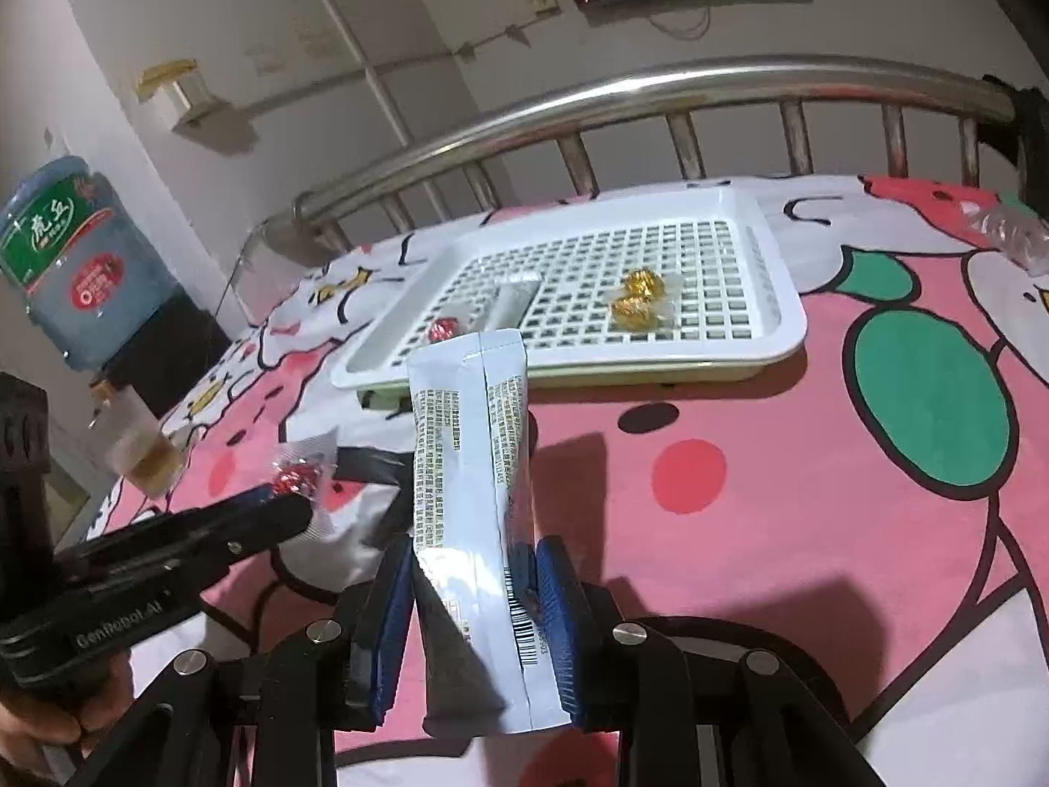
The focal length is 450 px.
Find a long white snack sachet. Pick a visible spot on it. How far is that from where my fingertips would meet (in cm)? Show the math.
Where the fingertips would meet: pixel (474, 555), depth ~ 12.9 cm
Long white snack sachet: pixel (488, 664), depth ~ 9.8 cm
Forward = object depth - fingertip depth = 9.8 - 12.9 = -3.1 cm
Right of the fingertips ~ 0.3 cm
Down from the fingertips ~ 1.9 cm
Total distance = sqrt(forward**2 + right**2 + down**2) = sqrt((-3.1)**2 + 0.3**2 + 1.9**2) = 3.6 cm
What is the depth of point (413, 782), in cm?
13.7
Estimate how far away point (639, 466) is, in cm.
20.3
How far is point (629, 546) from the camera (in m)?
0.178
